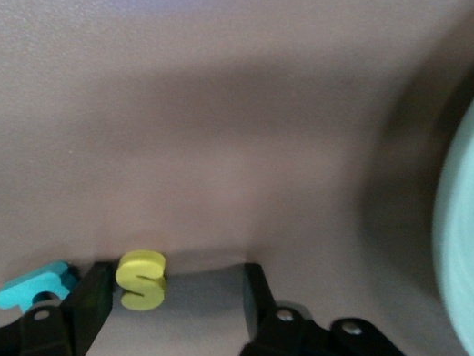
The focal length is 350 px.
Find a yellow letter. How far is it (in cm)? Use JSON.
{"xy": [141, 268], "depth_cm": 14.3}
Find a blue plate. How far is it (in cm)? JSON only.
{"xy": [463, 196], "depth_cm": 11.3}
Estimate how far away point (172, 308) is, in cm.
15.7
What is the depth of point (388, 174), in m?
0.139
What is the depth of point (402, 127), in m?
0.134
